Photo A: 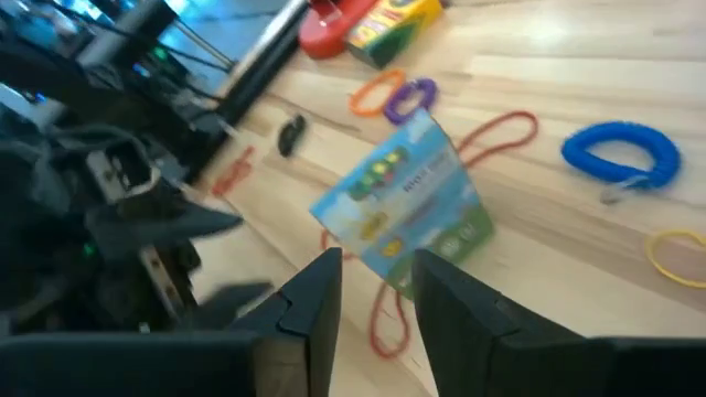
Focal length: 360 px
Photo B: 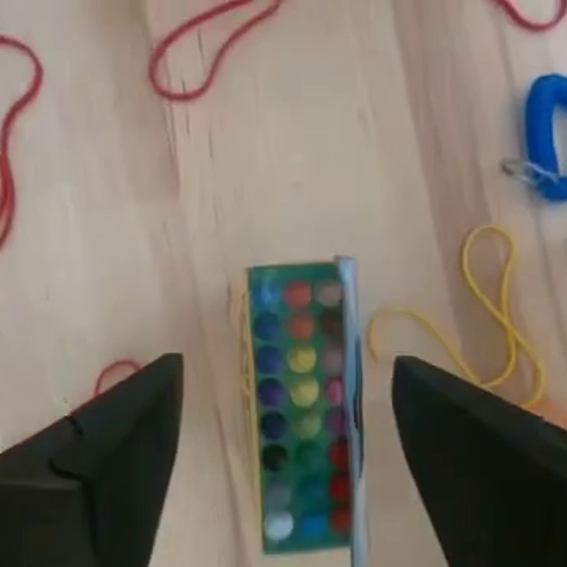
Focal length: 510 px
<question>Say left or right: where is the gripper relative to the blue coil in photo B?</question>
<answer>Left.</answer>
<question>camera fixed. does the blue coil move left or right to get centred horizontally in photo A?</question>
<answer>Left.</answer>
